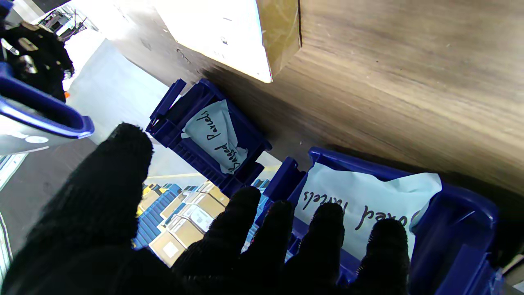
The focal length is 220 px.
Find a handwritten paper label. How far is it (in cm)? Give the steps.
Pixel: (208, 129)
Opposite edges: (197, 113), (246, 156)
Apparent span = √((246 - 197)² + (156 - 113)²) = 65 px
Actual span ≈ 12.2 cm
Depth = focal length · actual span / apparent span = 220 · 12.2 / 65 = 41.3 cm
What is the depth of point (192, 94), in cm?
40.0
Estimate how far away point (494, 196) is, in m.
0.182
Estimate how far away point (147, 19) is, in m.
0.378
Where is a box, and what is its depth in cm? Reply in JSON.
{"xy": [242, 32], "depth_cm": 15.3}
